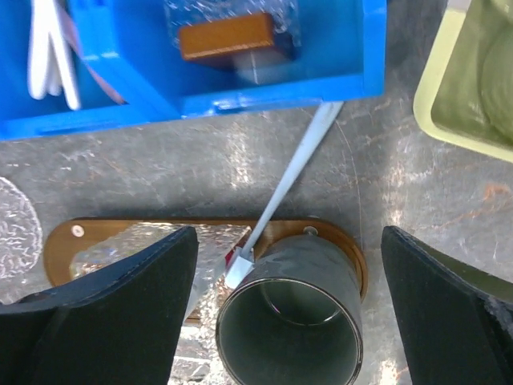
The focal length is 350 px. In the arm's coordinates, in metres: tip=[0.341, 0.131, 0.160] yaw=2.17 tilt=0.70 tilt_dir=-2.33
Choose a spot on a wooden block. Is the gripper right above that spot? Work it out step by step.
Wooden block: at (236, 43)
Spot straight below the gripper: (321, 177)
Offset right in the image ≈ -0.044 m
Offset up in the image ≈ 0.092 m
Image right, in the arm's axes = (cos(yaw), sin(yaw)) = (cos(2.17), sin(2.17)) = (-0.564, 0.826)
Image up, in the arm's axes = (-sin(yaw), cos(yaw)) = (-0.826, -0.564)
Move = offset right × image right + offset up × image up = -0.044 × (-0.564, 0.826) + 0.092 × (-0.826, -0.564) = (-0.051, -0.088) m
Goal = tip + move = (0.341, 0.131) + (-0.051, -0.088) = (0.290, 0.043) m
Distance to move = √((-0.051)² + (-0.088)²) = 0.102 m
Lined up (within 0.02 m)? 0.102 ≥ 0.02, so no
